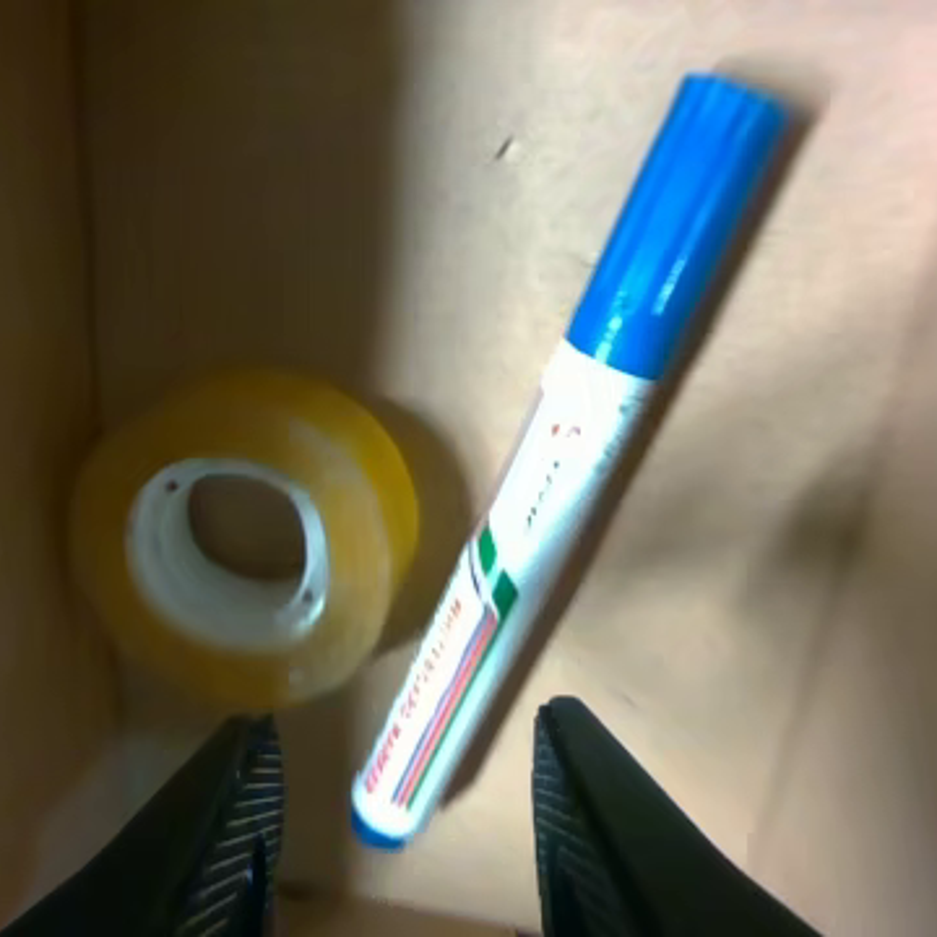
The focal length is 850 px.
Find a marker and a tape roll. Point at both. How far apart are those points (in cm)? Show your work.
Marker: pixel (722, 128), depth ≈ 10.7 cm
Tape roll: pixel (261, 641), depth ≈ 15.2 cm
Difference across the image ≈ 10.0 cm
Depth difference = 15.2 - 10.7 = 4.5 cm
Total distance = √(difference across the image² + depth difference²) = √(10.0² + 4.5²) = 11.0 cm
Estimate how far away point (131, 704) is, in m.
0.18
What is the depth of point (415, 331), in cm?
13.7
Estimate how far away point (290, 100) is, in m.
0.13
